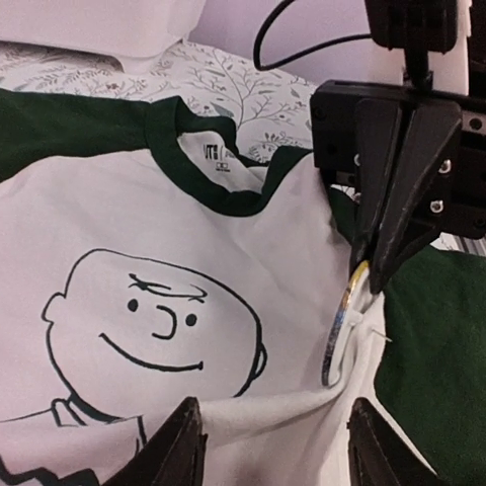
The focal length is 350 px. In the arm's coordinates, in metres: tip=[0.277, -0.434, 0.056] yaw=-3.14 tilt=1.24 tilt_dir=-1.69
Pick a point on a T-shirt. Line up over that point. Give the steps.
T-shirt: pixel (144, 268)
Spot straight below the gripper: (244, 439)
Offset right in the image ≈ -0.056 m
Offset up in the image ≈ 0.079 m
Image right, in the arm's axes = (cos(yaw), sin(yaw)) = (cos(-3.14), sin(-3.14)) = (-1.000, -0.002)
Image up, in the arm's axes = (-sin(yaw), cos(yaw)) = (0.002, -1.000)
Move = offset right · image right + offset up · image up = -0.056 · (-1.000, -0.002) + 0.079 · (0.002, -1.000) = (0.056, -0.079) m
New position = tip + move = (0.277, -0.434) + (0.056, -0.079) = (0.333, -0.513) m
Length of the move = √(0.056² + (-0.079)²) = 0.097 m
Lined up to begin with (within 0.02 m)? 0.097 ≥ 0.02, so no
